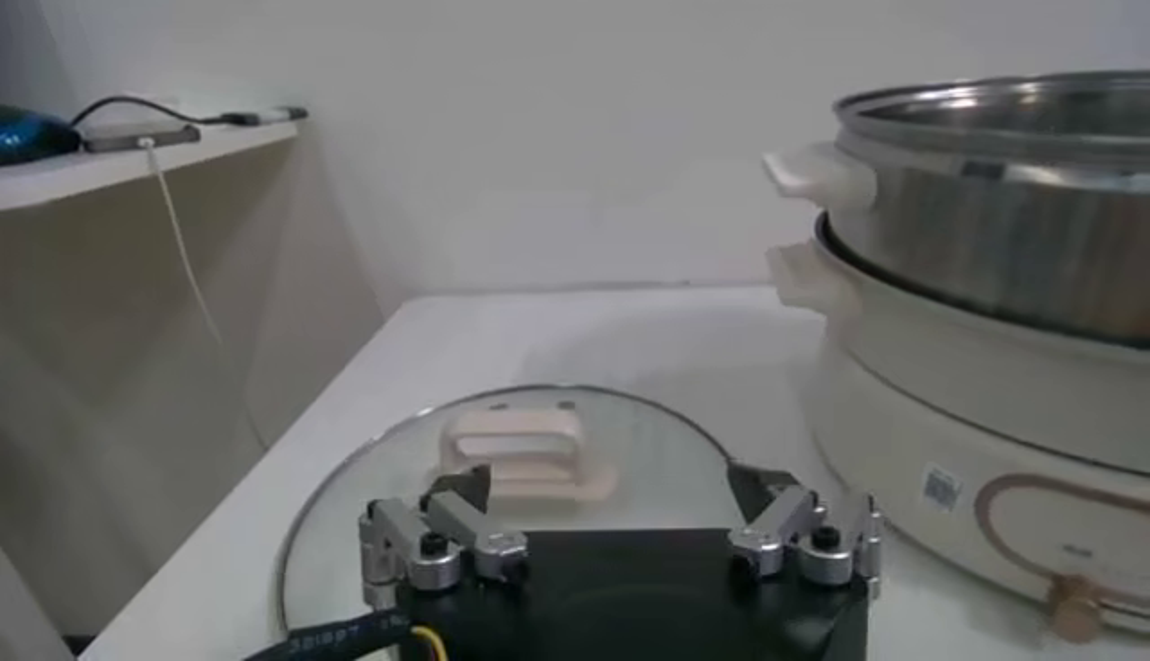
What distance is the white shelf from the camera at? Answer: 376 mm.
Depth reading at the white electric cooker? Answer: 258 mm.
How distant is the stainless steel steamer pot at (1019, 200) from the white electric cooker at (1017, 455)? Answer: 114 mm.
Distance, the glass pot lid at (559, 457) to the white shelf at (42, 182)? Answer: 375 mm.
